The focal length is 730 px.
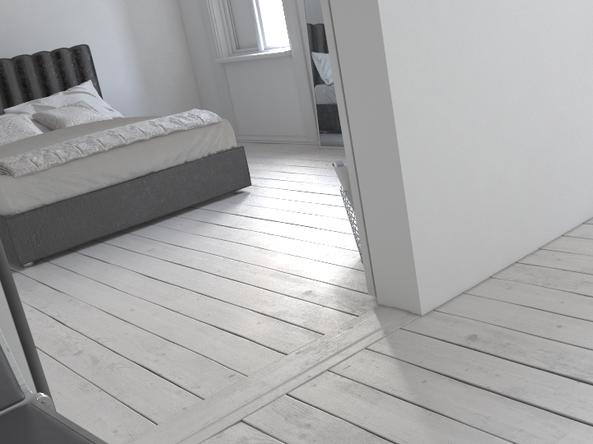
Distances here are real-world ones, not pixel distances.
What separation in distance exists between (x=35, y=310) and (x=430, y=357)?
2021mm

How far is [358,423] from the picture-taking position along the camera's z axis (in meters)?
2.03

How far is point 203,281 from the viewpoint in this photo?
3445mm

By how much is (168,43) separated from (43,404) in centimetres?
632

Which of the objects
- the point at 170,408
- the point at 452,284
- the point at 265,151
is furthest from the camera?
the point at 265,151

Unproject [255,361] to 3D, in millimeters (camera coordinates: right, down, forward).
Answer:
(-142, 486, 2532)

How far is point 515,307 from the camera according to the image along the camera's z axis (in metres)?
2.56

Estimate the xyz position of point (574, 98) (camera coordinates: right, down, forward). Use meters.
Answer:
(1.19, -0.53, 3.11)

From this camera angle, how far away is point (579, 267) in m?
2.79

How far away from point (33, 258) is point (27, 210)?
28cm

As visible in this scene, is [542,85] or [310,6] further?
[310,6]

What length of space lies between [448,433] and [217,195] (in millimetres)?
3264

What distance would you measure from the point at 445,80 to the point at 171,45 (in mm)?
5314

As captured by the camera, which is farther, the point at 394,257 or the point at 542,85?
the point at 542,85

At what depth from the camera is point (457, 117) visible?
2642 millimetres

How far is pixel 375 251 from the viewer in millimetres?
2722

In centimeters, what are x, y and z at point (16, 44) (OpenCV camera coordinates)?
(-243, -154, 650)

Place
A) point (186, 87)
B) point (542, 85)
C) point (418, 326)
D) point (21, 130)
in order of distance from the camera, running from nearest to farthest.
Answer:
point (418, 326) < point (542, 85) < point (21, 130) < point (186, 87)

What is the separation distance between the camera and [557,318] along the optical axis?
95.2 inches

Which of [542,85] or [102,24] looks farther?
[102,24]

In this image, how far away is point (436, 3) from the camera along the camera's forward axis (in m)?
2.51

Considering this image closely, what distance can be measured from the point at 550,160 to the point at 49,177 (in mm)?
2748

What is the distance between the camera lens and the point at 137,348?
2.83 metres
